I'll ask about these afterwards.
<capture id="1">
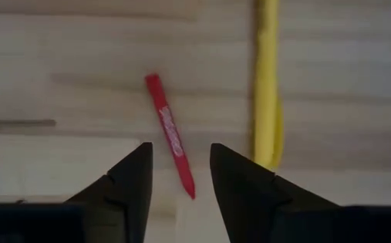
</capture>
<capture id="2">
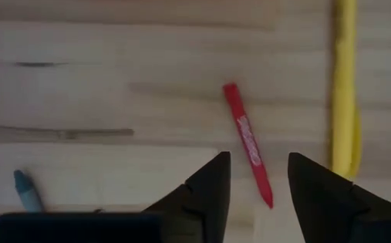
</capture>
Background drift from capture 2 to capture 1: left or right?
Left
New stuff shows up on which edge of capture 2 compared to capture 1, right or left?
Left
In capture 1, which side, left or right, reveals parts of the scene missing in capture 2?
Right
